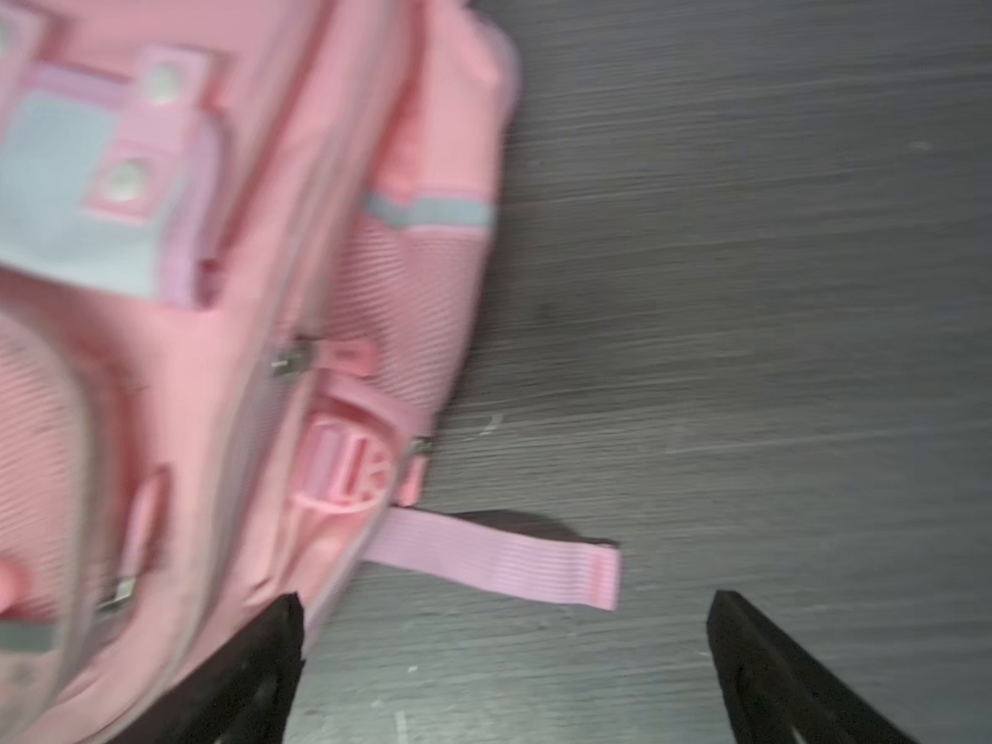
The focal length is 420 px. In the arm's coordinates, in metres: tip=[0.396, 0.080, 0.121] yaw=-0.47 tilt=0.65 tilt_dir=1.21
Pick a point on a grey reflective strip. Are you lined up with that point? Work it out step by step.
Grey reflective strip: pixel (444, 212)
Spot straight below the gripper: (530, 529)
Offset right in the image ≈ -0.032 m
Offset up in the image ≈ 0.124 m
Image right, in the arm's axes = (cos(yaw), sin(yaw)) = (cos(-0.47), sin(-0.47)) = (0.892, -0.453)
Image up, in the arm's axes = (-sin(yaw), cos(yaw)) = (0.453, 0.892)
Move = offset right · image right + offset up · image up = -0.032 · (0.892, -0.453) + 0.124 · (0.453, 0.892) = (0.028, 0.125) m
New position = tip + move = (0.396, 0.080) + (0.028, 0.125) = (0.424, 0.205) m
Length of the move = √(0.028² + 0.125²) = 0.128 m
Lined up (within 0.02 m)? 0.128 ≥ 0.02, so no
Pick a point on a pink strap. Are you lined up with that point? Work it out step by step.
Pink strap: pixel (534, 569)
Spot straight below the gripper: (530, 529)
Offset right in the image ≈ 0.002 m
Offset up in the image ≈ -0.015 m
Image right, in the arm's axes = (cos(yaw), sin(yaw)) = (cos(-0.47), sin(-0.47)) = (0.892, -0.453)
Image up, in the arm's axes = (-sin(yaw), cos(yaw)) = (0.453, 0.892)
Move = offset right · image right + offset up · image up = 0.002 · (0.892, -0.453) + (-0.015) · (0.453, 0.892) = (-0.005, -0.014) m
New position = tip + move = (0.396, 0.080) + (-0.005, -0.014) = (0.391, 0.066) m
Length of the move = √((-0.005)² + (-0.014)²) = 0.015 m
Lined up (within 0.02 m)? 0.015 < 0.02, so yes
